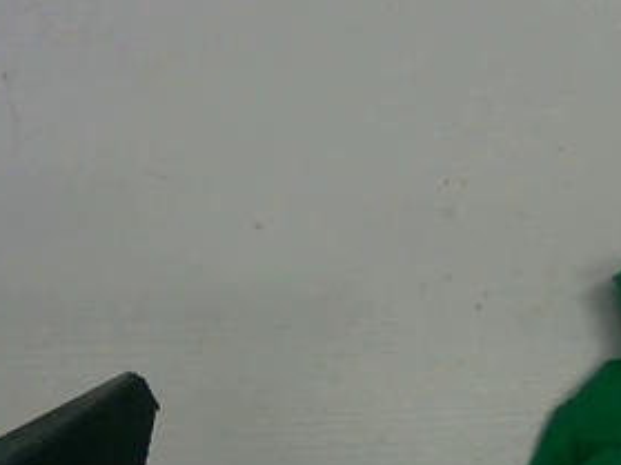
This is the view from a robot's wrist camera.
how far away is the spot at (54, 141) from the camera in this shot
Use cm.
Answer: 38.8
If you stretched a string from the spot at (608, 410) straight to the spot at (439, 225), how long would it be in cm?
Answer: 11.0
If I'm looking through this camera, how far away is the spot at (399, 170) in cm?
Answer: 39.5
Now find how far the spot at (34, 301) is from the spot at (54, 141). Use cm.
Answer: 7.0
